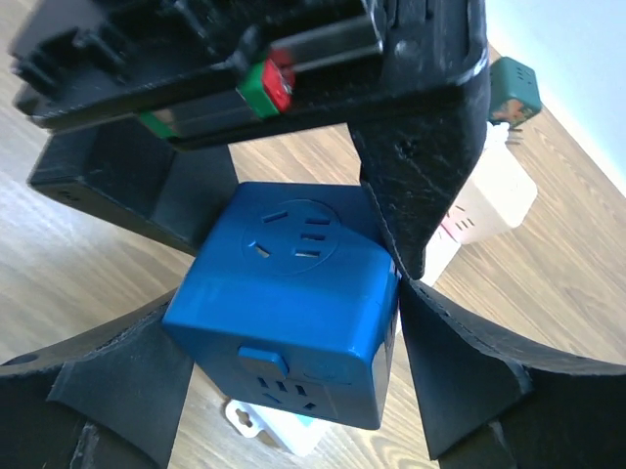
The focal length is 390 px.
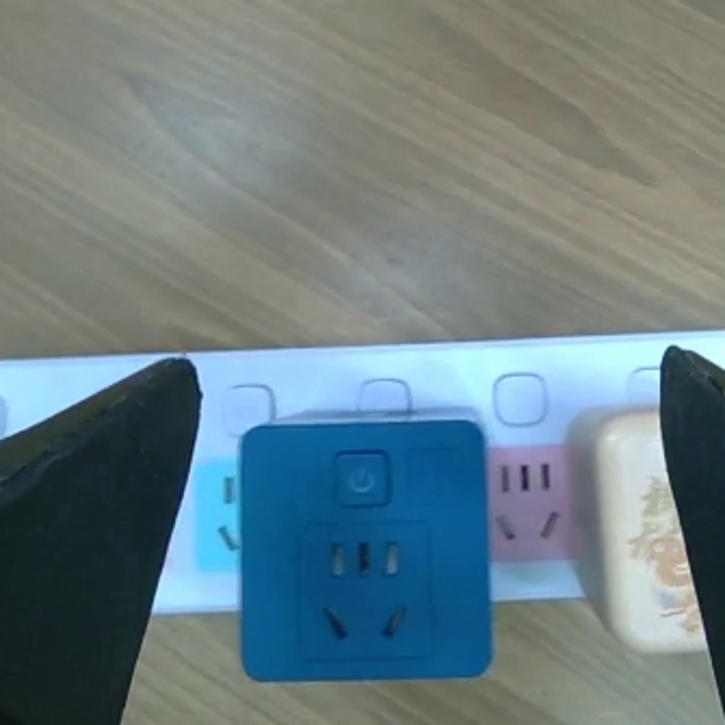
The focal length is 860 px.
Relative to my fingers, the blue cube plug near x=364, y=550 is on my left.
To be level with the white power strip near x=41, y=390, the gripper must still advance 2 inches.
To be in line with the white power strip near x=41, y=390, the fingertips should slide 5 inches left.
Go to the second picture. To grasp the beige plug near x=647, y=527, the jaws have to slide right.
